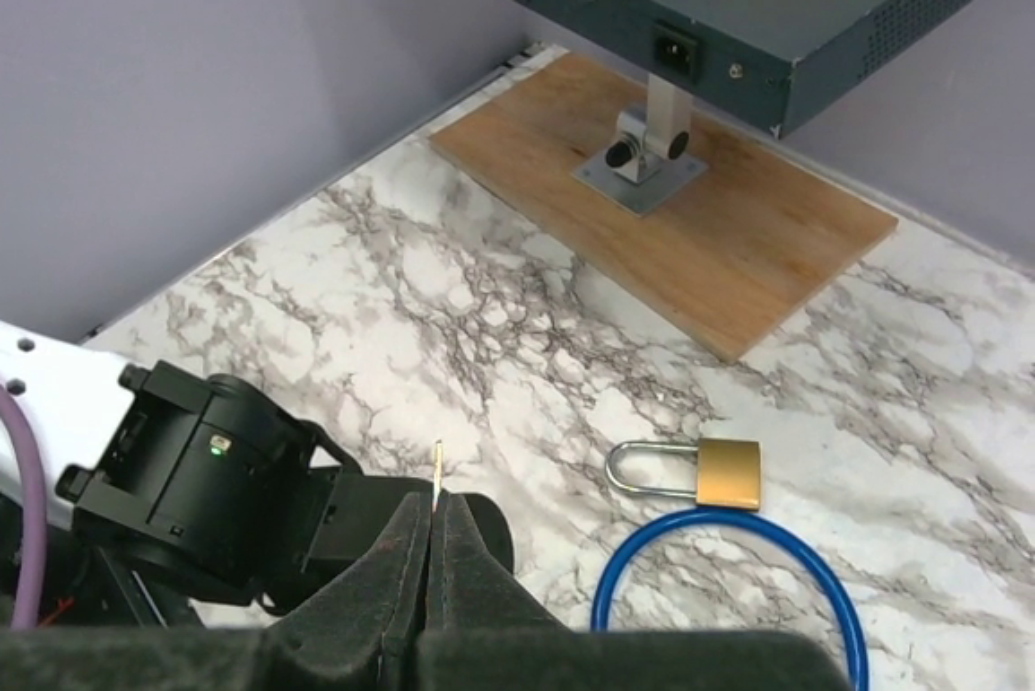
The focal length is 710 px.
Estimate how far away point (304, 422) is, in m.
0.32
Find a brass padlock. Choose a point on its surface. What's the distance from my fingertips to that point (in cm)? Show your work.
Where the fingertips would meet: pixel (436, 510), depth ≈ 14.9 cm
Brass padlock: pixel (730, 480), depth ≈ 52.2 cm
Forward = object depth - fingertip depth = 52.2 - 14.9 = 37.3 cm
Right of the fingertips ≈ 20.3 cm
Down from the fingertips ≈ 2.7 cm
Distance = √(forward² + right² + down²) = √(37.3² + 20.3² + 2.7²) = 42.6 cm
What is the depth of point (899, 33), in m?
0.35
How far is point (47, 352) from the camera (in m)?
0.26
